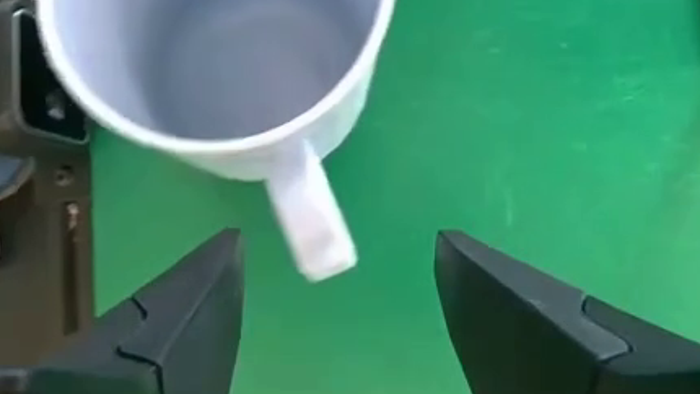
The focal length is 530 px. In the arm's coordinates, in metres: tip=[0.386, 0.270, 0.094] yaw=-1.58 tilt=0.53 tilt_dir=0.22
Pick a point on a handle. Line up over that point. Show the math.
Handle: pixel (303, 171)
Spot straight below the gripper: (365, 251)
Gap right in the image ≈ -0.013 m
Gap up in the image ≈ 0.019 m
Image right, in the arm's axes = (cos(yaw), sin(yaw)) = (cos(-1.58), sin(-1.58)) = (-0.009, -1.000)
Image up, in the arm's axes = (-sin(yaw), cos(yaw)) = (1.000, -0.009)
Move = gap right * image right + gap up * image up = -0.013 * (-0.009, -1.000) + 0.019 * (1.000, -0.009) = (0.019, 0.013) m
Target = tip + move = (0.386, 0.270) + (0.019, 0.013) = (0.405, 0.283) m
Distance to move = sqrt(0.019^2 + 0.013^2) = 0.023 m
Already lined up (within 0.02 m)? 0.023 >= 0.02, so no
